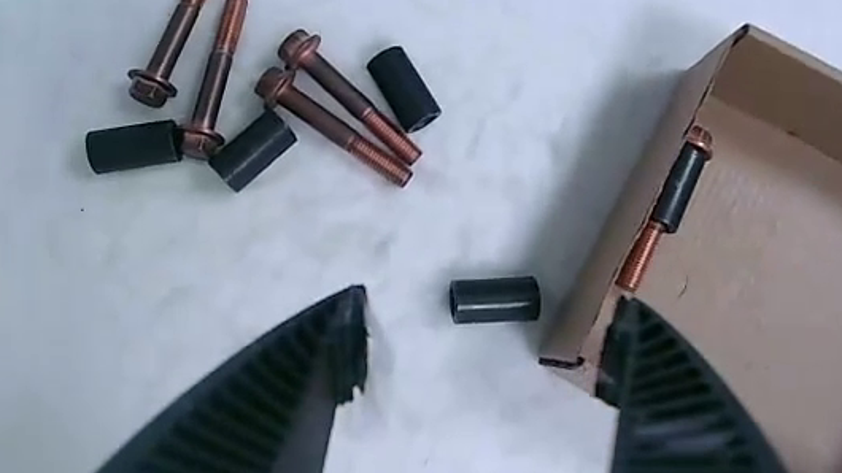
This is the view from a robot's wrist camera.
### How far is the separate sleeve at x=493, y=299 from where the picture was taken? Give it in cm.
around 28.1 centimetres

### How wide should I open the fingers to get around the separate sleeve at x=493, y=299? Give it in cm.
around 1.7 centimetres

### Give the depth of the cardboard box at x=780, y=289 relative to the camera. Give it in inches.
around 11.9 inches

